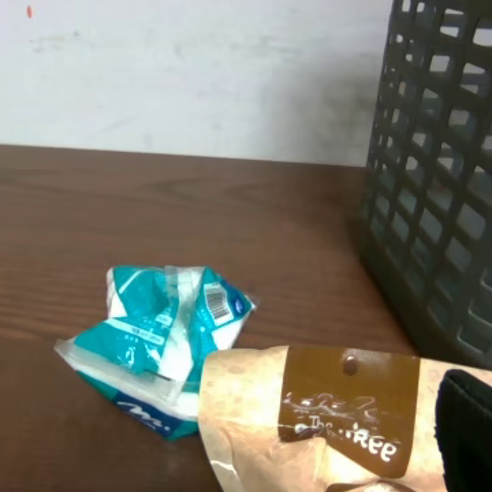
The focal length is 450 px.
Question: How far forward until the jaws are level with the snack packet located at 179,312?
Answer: about 15.5 centimeters

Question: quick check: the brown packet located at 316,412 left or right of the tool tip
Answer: right

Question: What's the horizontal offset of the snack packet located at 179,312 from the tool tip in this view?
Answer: left: 0.4 centimeters

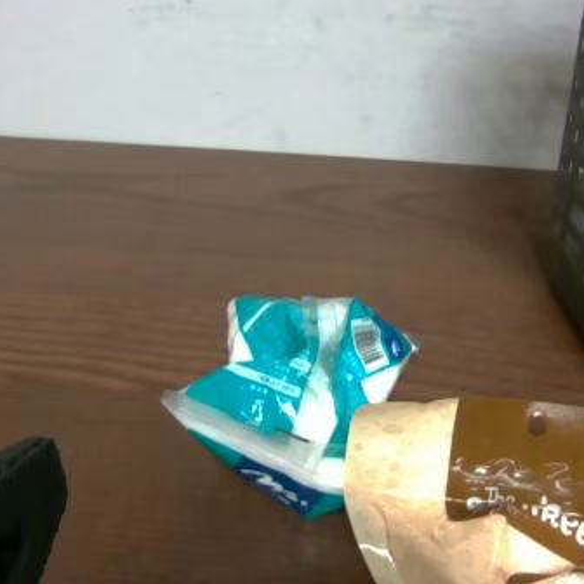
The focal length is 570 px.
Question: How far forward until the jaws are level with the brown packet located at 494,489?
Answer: about 9.5 centimeters

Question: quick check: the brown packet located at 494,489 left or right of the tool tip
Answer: right

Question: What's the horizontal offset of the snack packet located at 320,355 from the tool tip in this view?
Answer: left: 0.4 centimeters

